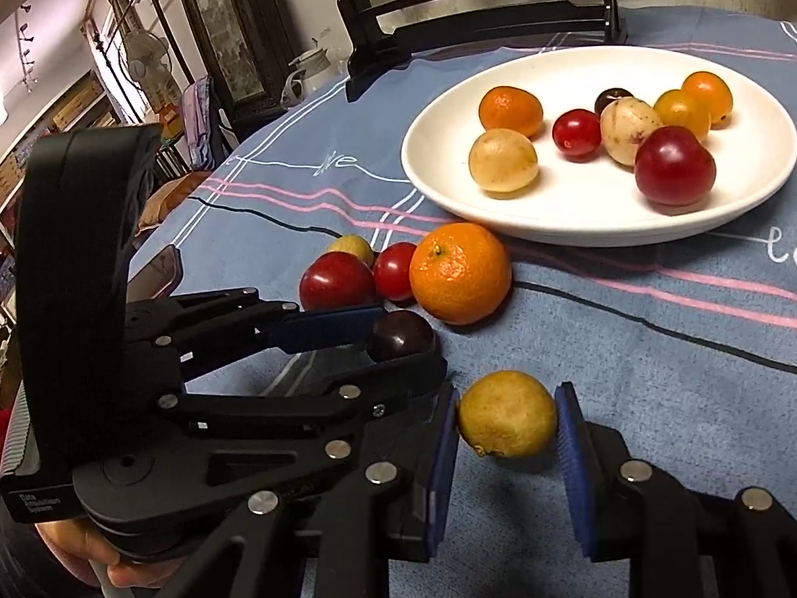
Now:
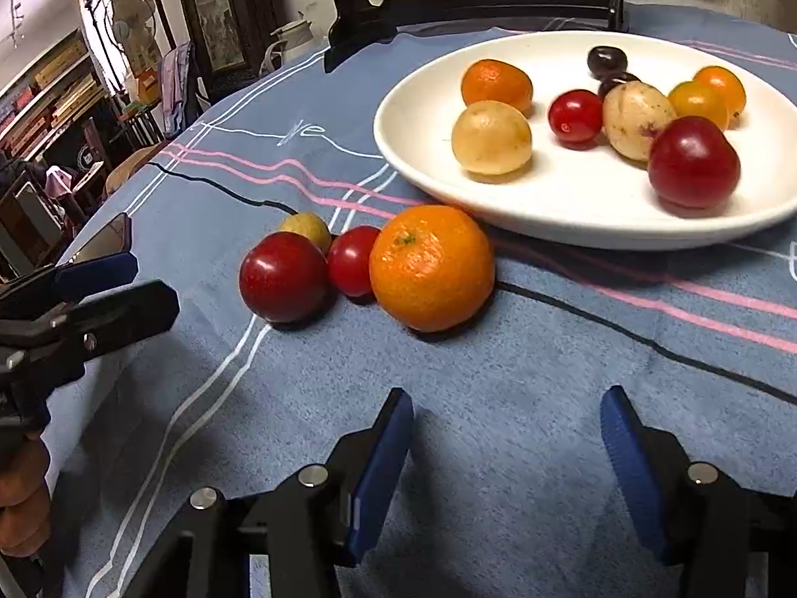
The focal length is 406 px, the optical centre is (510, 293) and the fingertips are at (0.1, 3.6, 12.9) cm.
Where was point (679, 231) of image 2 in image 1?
[664, 227]
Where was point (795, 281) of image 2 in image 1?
[772, 261]
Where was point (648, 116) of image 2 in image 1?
[637, 127]
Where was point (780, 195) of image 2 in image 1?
[757, 185]
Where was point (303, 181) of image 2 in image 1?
[343, 207]
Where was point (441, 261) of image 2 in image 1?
[467, 268]
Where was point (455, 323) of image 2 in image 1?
[482, 317]
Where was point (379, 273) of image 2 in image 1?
[418, 280]
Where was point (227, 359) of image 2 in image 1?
[289, 363]
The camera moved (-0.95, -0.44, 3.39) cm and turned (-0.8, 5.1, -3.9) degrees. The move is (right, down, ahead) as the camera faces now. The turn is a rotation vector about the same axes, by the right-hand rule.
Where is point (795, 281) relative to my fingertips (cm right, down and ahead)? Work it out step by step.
In image 1: (772, 261)
Lens distortion: too large to triangulate
Estimated depth ~ 14.2 cm
Right of the camera ~ 12.1 cm
Down from the camera ~ -0.5 cm
Offset = (right, down, depth) - fingertips = (12.1, -0.5, 14.2) - (0.1, 3.6, 12.9) = (12.0, -4.1, 1.3) cm
Between the fingers? no
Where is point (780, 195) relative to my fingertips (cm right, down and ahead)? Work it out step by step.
In image 1: (757, 185)
Lens distortion: too large to triangulate
Estimated depth ~ 14.9 cm
Right of the camera ~ 12.1 cm
Down from the camera ~ -4.4 cm
Offset = (right, down, depth) - fingertips = (12.1, -4.4, 14.9) - (0.1, 3.6, 12.9) = (12.0, -8.0, 2.0) cm
Between the fingers? no
